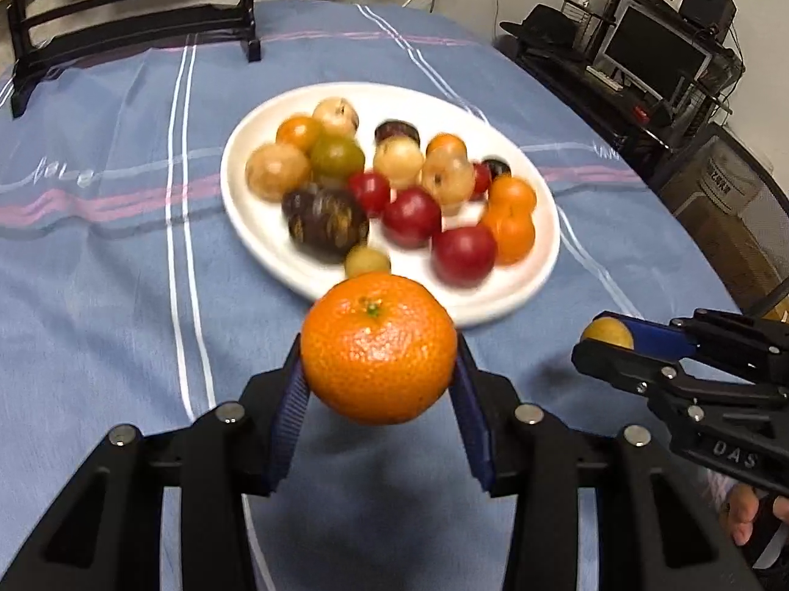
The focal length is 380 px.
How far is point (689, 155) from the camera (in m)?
0.68
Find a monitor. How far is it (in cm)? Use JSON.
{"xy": [647, 50], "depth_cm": 102.3}
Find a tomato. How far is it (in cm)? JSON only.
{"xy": [512, 226], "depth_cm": 24.0}
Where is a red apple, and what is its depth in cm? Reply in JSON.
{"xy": [414, 215], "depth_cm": 23.0}
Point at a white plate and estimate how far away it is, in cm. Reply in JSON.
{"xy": [261, 127], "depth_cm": 27.5}
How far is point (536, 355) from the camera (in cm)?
21.9
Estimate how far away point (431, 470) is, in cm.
16.4
